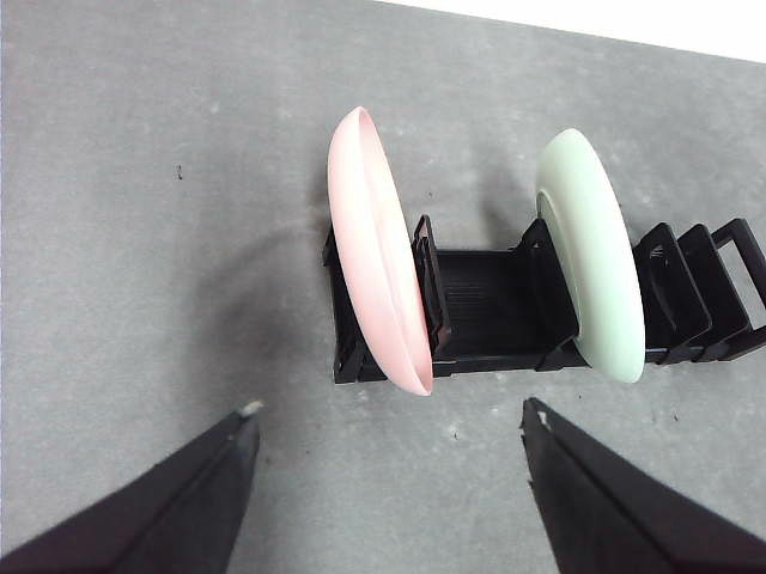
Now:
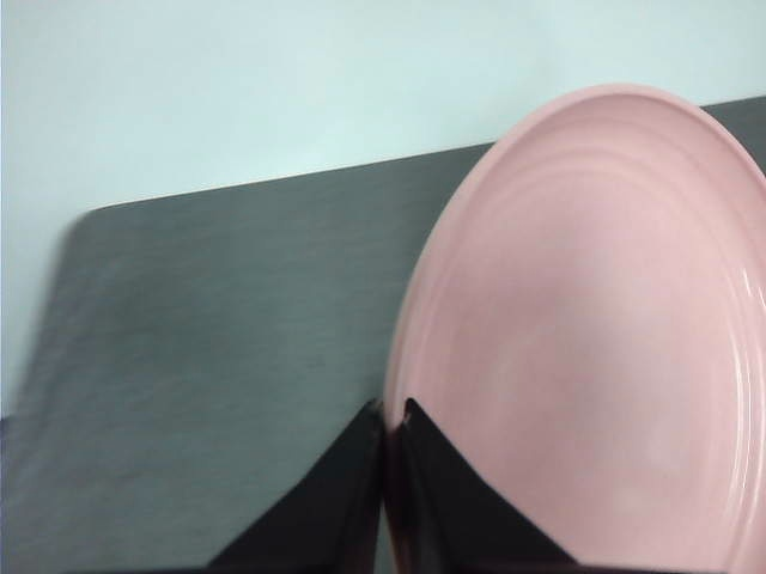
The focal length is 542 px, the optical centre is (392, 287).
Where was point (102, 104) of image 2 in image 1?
out of view
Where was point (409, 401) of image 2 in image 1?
on the gripper
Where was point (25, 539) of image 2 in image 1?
out of view
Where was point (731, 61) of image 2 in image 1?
out of view
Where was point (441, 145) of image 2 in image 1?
out of view
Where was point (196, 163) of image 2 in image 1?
out of view
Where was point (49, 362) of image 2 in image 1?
out of view
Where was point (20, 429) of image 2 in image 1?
out of view
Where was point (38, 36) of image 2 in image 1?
out of view
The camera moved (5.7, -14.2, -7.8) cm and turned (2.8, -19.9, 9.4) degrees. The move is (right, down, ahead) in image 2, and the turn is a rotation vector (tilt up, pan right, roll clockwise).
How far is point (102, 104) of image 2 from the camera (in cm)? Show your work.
Match in image 1: out of view, so can't triangulate
Estimated depth ≈ 62.8 cm
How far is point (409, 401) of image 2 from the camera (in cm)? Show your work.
Match in image 1: it moves with the camera, so can't triangulate
Estimated depth ≈ 11.7 cm
